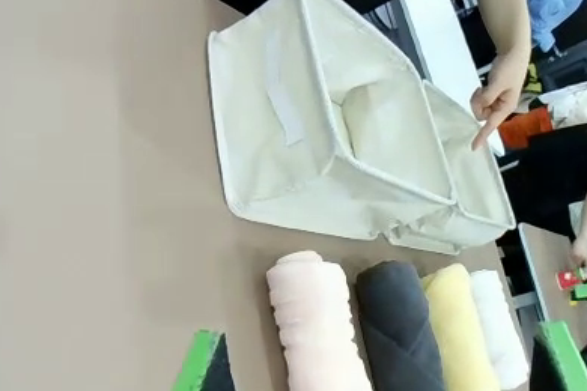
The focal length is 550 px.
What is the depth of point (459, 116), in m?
0.976
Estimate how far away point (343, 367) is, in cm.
46.4
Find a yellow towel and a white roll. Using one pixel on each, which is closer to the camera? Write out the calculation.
Yellow towel: at (473, 390), depth: about 71.6 cm
White roll: at (503, 345), depth: about 84.4 cm
Depths: 71.6 < 84.4
Closer: yellow towel
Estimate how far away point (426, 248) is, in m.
0.859
